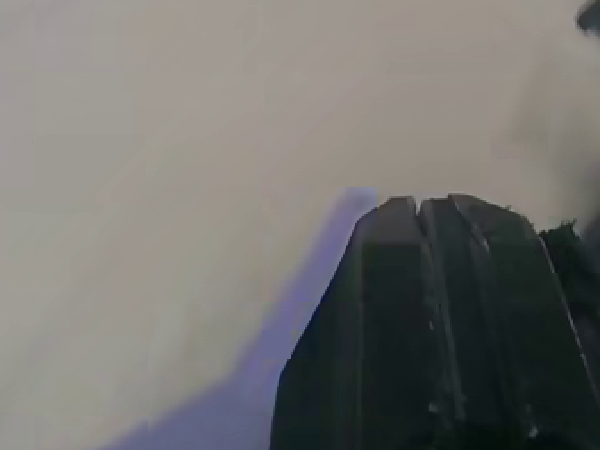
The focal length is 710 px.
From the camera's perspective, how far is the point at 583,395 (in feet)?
0.195

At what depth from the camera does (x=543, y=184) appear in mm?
225

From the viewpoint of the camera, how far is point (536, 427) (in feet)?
0.189

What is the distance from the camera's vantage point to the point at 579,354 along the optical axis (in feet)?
0.201

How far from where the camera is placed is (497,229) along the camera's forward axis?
7.2 cm

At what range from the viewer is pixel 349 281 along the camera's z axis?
7.1cm

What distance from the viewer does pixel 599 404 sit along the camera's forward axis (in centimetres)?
5.9

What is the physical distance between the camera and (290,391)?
6.8 cm

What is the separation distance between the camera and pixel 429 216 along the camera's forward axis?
0.252 feet
